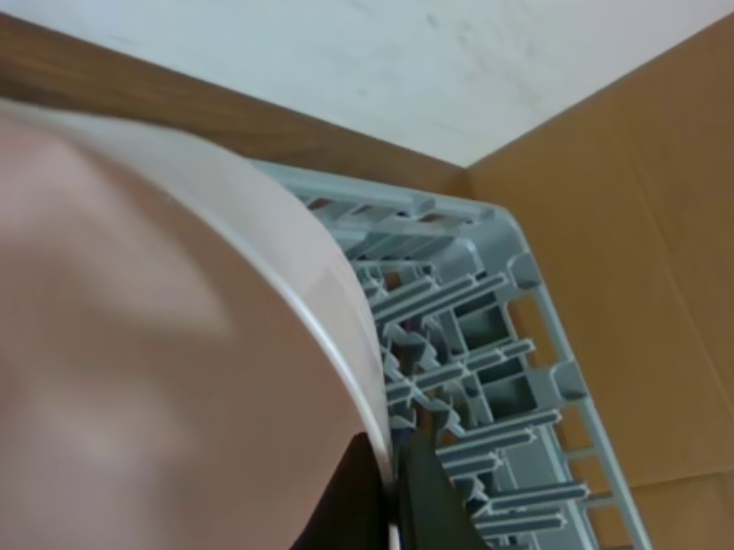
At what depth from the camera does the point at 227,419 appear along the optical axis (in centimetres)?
14.8

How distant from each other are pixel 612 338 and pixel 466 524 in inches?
22.20

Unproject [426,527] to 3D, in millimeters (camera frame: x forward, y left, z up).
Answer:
(61, -7, -29)

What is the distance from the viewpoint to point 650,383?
541 mm

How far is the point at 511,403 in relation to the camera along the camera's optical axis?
450 mm

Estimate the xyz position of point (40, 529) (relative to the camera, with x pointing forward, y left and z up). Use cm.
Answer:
(13.7, 8.3, -6.5)

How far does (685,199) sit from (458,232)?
0.863 ft

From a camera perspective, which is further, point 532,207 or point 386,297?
point 532,207

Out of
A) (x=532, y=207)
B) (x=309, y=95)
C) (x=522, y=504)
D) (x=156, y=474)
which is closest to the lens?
(x=156, y=474)

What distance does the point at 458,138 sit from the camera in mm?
597

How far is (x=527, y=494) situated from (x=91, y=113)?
381 millimetres

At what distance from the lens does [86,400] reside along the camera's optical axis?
14.6cm

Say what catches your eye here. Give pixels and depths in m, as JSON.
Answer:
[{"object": "white bowl", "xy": [70, 335], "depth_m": 0.142}, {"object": "grey dishwasher rack", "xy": [491, 375], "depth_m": 0.455}]

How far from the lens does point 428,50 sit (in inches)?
16.91

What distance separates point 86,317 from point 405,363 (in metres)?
0.285

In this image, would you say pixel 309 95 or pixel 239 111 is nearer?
pixel 239 111

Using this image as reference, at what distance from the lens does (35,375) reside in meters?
0.140

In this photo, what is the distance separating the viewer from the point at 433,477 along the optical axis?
74 mm
